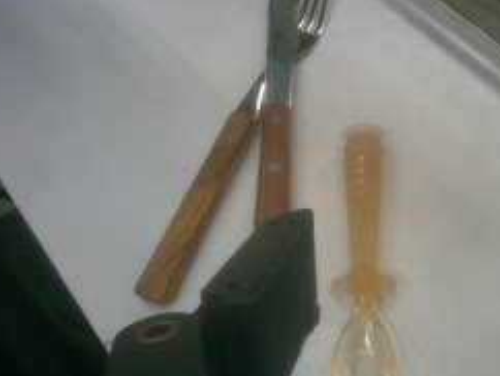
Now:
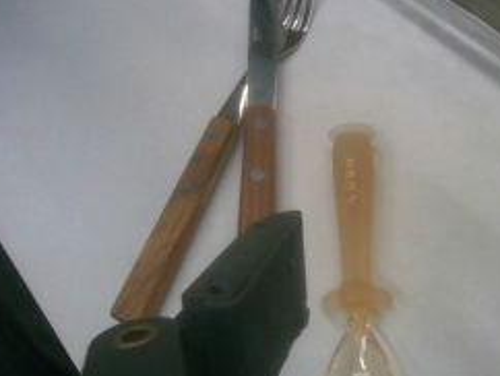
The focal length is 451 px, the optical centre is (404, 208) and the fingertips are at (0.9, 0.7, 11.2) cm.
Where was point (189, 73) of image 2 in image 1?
[208, 68]
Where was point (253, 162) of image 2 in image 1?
[269, 155]
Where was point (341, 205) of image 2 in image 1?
[351, 199]
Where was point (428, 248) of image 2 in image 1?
[430, 241]
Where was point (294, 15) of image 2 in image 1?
[309, 18]
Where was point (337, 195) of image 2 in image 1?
[348, 189]
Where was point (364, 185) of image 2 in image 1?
[373, 181]
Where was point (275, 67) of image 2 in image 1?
[291, 67]
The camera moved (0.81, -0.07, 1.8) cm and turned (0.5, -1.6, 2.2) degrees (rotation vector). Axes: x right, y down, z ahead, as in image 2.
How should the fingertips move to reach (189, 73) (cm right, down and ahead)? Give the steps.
Match in image 1: (208, 68)
Lens distortion: small
Without the rotation = (208, 68) rotated by (-0.5, 1.6, -2.2) degrees = (218, 81)
Parallax in x = 218 - 189 = 29 px
Pixels from centre = 218 - 404 = -186 px
Depth = (focal length * move right - pixels from centre * move ahead) / parallax = (451 * 0.81 - (-186) * 1.8) / 29 = (365.31 - (-334.8)) / 29 = 700.11 / 29 = 24.1 cm
Right of the camera = (x - centre x) * depth / focal length = (189 - 404) * 24.1 / 451 = -11.5 cm
Down from the camera = (y - centre y) * depth / focal length = (73 - 208) * 24.1 / 451 = -7.2 cm
From the fingertips = (right, down, depth) - fingertips = (-11.5, -7.2, 24.1) - (0.9, 0.7, 11.2) = (-12.4, -7.9, 12.9) cm
Between the fingers? no
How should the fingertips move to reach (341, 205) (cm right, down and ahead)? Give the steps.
Match in image 1: (351, 199)
Lens distortion: small
Without the rotation = (351, 199) rotated by (-0.5, 1.6, -2.2) degrees = (364, 205)
Parallax in x = 364 - 341 = 23 px
Pixels from centre = 364 - 404 = -40 px
Depth = (focal length * move right - pixels from centre * move ahead) / parallax = (451 * 0.81 - (-40) * 1.8) / 23 = (365.31 - (-72)) / 23 = 437.31 / 23 = 19.0 cm
Right of the camera = (x - centre x) * depth / focal length = (341 - 404) * 19.0 / 451 = -2.7 cm
Down from the camera = (y - centre y) * depth / focal length = (205 - 208) * 19.0 / 451 = -0.1 cm
From the fingertips = (right, down, depth) - fingertips = (-2.7, -0.1, 19.0) - (0.9, 0.7, 11.2) = (-3.6, -0.8, 7.8) cm
Between the fingers? no
